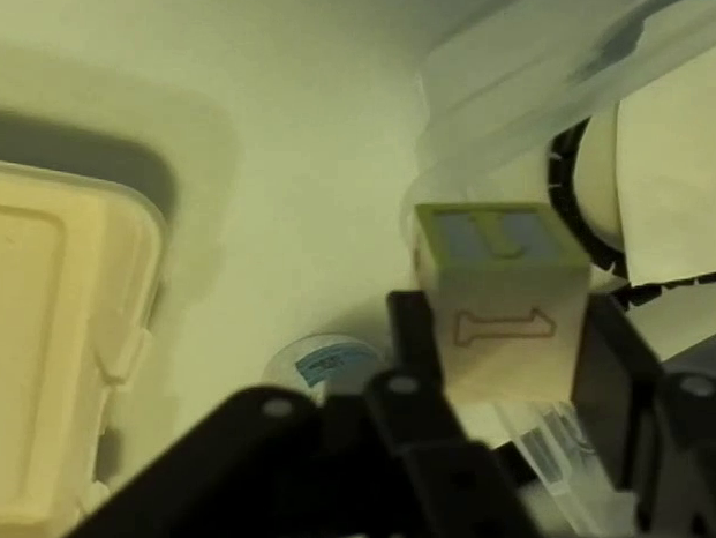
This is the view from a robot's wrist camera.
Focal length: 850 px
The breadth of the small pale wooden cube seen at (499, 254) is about 3 centimetres.
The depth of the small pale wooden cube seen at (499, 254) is 16 centimetres.
